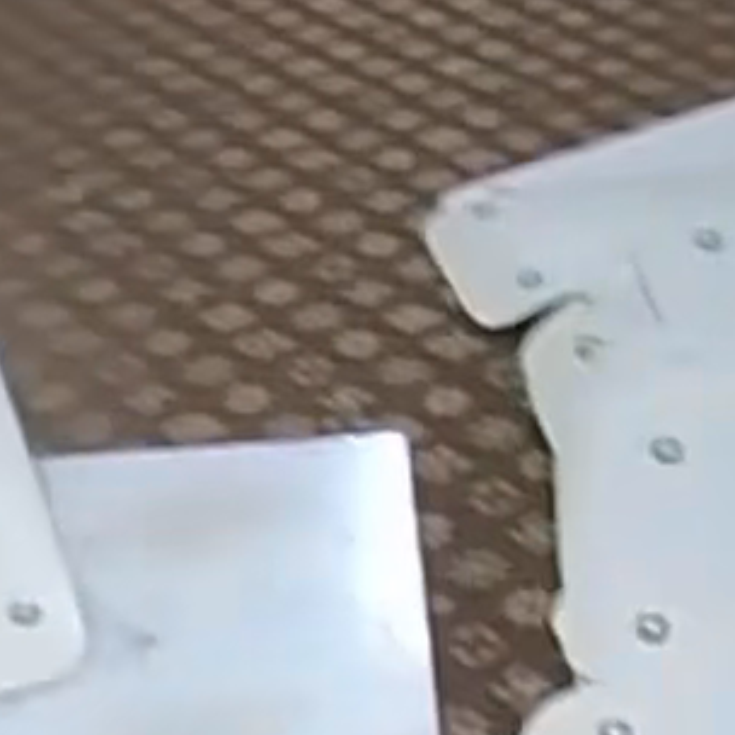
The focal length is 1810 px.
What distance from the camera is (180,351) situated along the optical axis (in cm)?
87.7

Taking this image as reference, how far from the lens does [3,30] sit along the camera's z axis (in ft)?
3.80

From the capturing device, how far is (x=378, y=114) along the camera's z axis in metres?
1.06

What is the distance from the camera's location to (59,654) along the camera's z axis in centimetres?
68.4

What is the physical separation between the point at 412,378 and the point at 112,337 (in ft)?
0.50

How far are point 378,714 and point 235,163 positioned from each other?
448 mm

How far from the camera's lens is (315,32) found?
3.786 ft

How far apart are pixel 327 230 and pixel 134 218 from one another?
4.17 inches

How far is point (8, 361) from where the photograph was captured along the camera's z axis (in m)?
0.86

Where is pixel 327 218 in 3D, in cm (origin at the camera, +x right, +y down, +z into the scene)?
(-2.1, -7.8, 97.0)

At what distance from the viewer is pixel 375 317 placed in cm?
89.3

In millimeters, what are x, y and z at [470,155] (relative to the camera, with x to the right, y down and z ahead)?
(57, -117, 1020)

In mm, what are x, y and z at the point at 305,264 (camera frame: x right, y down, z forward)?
(-31, -52, 937)

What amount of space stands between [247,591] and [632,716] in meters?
0.17

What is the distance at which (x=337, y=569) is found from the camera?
2.328 feet

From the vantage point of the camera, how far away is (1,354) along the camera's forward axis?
857 mm
